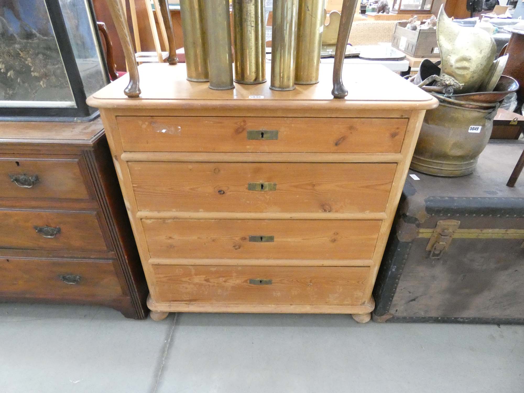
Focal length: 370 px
estimated width of the four drawer chest seen at x=263, y=187 (cm): 83.9
larger physical object the trunk latch or the wooden chest top: wooden chest top
range to the brass bucket seen at x=452, y=138 (cm): 119.3
estimated width of the trunk latch (cm): 6.7
